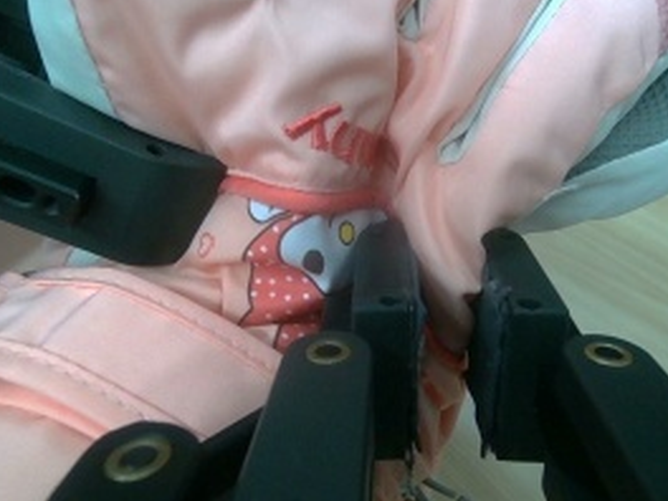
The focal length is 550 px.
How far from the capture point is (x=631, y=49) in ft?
0.261

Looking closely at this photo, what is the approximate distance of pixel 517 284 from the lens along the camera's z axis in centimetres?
7.8

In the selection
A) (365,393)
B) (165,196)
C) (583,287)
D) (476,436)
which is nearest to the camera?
(365,393)

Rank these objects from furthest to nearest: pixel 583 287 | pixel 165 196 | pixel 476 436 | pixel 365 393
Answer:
pixel 583 287 > pixel 476 436 > pixel 165 196 > pixel 365 393

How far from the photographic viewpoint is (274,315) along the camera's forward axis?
0.292 ft

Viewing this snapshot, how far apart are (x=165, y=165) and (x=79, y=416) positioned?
0.122 feet

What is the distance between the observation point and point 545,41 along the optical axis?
0.079 metres

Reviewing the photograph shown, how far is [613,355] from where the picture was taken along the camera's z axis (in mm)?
67

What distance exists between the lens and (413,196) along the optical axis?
3.65 inches

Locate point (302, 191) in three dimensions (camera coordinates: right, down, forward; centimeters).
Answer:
(-0.5, -1.0, 9.0)

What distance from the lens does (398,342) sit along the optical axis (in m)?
0.074

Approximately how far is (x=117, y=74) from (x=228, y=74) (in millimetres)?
16

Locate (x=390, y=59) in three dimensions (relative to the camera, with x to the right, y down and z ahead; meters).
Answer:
(0.009, -0.029, 0.084)

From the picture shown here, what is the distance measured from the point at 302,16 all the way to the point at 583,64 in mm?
42

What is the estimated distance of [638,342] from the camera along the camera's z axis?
256 mm

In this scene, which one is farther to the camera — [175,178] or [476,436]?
[476,436]

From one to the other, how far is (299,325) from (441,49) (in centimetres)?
4.9

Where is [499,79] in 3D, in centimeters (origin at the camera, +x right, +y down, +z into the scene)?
(2.5, -2.6, 8.2)

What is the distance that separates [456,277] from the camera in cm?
8.9

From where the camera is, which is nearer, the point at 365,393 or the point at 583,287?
the point at 365,393

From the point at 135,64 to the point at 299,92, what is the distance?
2.5 cm

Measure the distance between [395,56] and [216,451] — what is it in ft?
0.199
